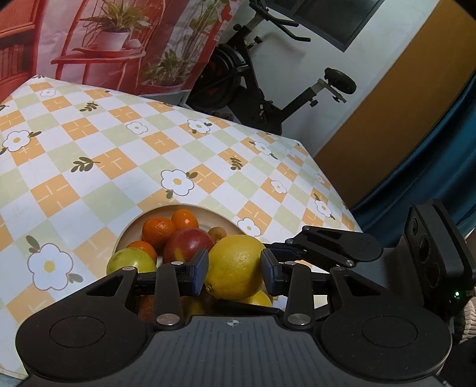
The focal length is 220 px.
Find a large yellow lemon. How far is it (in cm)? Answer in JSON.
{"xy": [233, 266], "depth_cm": 15.1}
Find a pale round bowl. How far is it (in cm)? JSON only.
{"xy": [220, 216], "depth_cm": 30.9}
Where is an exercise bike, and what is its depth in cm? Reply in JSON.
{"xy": [250, 82], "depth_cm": 124.1}
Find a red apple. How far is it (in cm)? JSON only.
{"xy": [189, 244], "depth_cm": 20.4}
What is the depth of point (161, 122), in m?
0.44
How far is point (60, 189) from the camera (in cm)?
23.0
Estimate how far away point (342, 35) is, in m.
1.09
